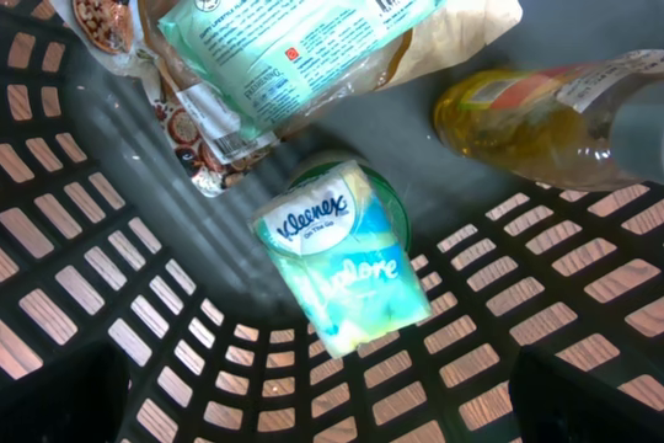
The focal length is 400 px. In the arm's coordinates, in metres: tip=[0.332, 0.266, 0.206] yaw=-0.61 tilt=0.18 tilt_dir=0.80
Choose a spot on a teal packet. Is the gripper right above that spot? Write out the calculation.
Teal packet: at (269, 49)
Going straight down, the gripper lands at: (303, 256)
Offset right in the picture ≈ -0.017 m
Offset up in the picture ≈ 0.086 m
Picture right, in the arm's axes = (cos(yaw), sin(yaw)) = (cos(-0.61), sin(-0.61)) = (0.820, -0.573)
Picture up, in the arm's axes = (-sin(yaw), cos(yaw)) = (0.573, 0.820)
Move = offset right * picture right + offset up * picture up = -0.017 * (0.820, -0.573) + 0.086 * (0.573, 0.820) = (0.035, 0.080) m
Target = tip + move = (0.332, 0.266) + (0.035, 0.080) = (0.367, 0.346) m
Distance to move = sqrt(0.035^2 + 0.080^2) = 0.087 m
Lined up (within 0.02 m)? 0.087 >= 0.02, so no
